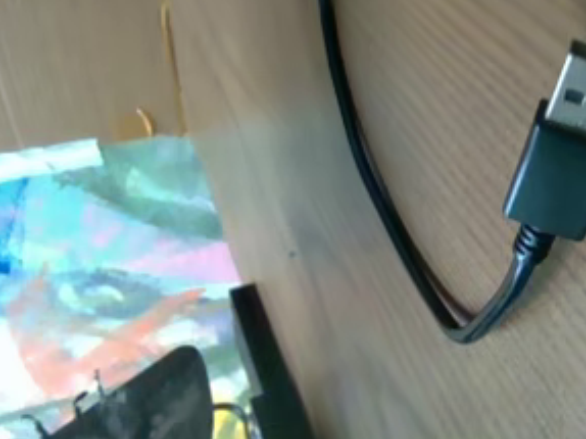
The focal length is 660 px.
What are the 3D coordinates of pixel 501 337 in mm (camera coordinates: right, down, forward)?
(48, 27, 148)

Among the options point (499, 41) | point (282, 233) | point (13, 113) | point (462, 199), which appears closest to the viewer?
point (499, 41)

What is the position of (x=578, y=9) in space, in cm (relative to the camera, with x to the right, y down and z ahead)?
(4.4, -3.3, 9.5)

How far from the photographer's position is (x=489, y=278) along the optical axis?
147 millimetres

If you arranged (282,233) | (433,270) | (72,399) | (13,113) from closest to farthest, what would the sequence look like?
(433,270) < (282,233) < (13,113) < (72,399)

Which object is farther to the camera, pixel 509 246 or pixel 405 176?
pixel 405 176

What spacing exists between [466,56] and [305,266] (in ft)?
0.708

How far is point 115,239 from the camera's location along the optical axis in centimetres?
95.3

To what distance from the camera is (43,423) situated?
1117 millimetres

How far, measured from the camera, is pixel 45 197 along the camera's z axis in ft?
2.912

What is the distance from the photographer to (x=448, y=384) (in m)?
0.187

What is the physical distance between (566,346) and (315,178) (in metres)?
0.170

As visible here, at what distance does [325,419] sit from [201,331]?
2.435ft

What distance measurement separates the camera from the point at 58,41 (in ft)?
2.487

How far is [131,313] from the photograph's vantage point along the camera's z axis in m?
1.039

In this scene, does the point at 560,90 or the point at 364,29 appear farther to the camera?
the point at 364,29

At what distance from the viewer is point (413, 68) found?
16.1 centimetres

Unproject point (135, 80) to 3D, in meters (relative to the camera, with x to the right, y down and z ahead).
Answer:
(-0.176, -0.162, 0.806)

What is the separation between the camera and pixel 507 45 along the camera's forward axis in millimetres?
117

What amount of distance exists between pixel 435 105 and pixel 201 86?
1.493 ft

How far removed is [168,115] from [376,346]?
646 millimetres

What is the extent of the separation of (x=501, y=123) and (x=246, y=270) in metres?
0.450

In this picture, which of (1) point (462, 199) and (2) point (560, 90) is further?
(1) point (462, 199)
